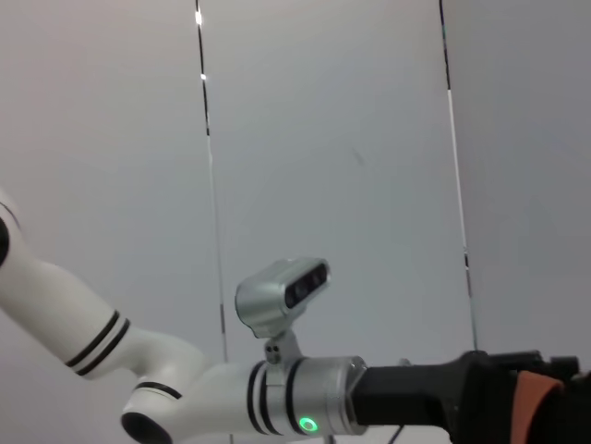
the spot at pixel (374, 68) / the spot at pixel (357, 286) distance (mm): 353
deeper of the spot at pixel (300, 221) and the spot at pixel (551, 284): spot at pixel (300, 221)
depth to the spot at pixel (236, 132) (mm): 859
